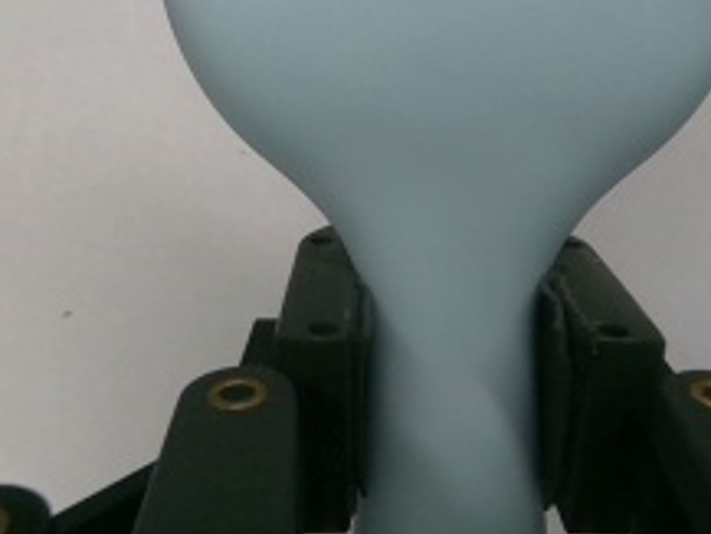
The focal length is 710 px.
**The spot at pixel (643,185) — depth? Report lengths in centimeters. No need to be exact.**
Roughly 21 cm.

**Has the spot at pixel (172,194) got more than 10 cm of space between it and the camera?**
Yes.

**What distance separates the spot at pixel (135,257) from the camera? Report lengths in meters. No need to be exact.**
Roughly 0.21 m.

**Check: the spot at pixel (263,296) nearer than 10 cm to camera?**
No.

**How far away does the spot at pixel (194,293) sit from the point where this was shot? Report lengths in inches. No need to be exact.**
Roughly 8 in.

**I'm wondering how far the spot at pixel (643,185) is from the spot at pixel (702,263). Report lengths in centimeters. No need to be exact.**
Roughly 3 cm.

